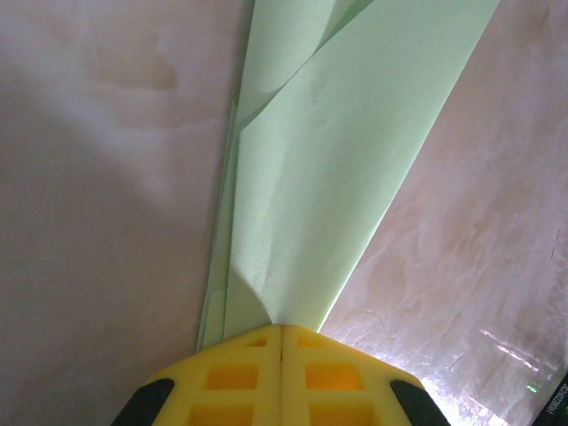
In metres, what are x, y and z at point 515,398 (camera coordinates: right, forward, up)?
(0.184, 0.268, -0.142)

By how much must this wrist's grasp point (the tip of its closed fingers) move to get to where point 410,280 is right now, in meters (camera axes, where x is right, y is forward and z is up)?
(0.048, 0.034, 0.010)

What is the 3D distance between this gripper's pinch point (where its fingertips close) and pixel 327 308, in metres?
0.018

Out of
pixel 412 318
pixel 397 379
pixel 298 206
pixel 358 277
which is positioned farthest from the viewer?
pixel 412 318

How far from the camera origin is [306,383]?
0.225 ft

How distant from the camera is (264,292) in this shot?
8.6cm

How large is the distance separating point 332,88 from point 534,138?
132 millimetres

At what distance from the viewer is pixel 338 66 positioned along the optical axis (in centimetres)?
8.0

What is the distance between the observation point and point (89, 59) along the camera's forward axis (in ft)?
0.176

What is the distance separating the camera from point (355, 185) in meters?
0.094

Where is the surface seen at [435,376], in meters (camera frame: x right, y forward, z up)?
(0.075, 0.166, -0.077)

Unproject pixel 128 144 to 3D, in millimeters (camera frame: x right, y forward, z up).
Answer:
(-26, 60, 12)

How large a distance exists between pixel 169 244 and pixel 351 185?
50 mm

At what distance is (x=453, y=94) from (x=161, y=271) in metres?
0.104

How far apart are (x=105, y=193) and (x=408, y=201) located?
0.296 ft

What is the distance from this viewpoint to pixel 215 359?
0.071 meters

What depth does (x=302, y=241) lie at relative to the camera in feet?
0.292

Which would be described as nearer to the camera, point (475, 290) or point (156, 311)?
point (156, 311)

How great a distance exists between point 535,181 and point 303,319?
15.2 centimetres

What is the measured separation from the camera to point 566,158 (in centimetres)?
19.2

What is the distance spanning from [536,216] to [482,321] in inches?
2.54

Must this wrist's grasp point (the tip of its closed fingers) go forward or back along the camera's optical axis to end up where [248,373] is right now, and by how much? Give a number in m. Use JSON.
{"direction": "back", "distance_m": 0.022}

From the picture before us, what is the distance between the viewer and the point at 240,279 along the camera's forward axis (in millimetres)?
81

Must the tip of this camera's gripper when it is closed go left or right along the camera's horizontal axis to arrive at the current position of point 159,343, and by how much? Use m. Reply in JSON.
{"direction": "left", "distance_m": 0.026}

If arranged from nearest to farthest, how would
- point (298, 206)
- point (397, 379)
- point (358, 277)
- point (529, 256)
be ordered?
1. point (397, 379)
2. point (298, 206)
3. point (358, 277)
4. point (529, 256)

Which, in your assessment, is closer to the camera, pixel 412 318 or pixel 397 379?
pixel 397 379

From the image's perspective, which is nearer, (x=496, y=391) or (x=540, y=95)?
(x=540, y=95)
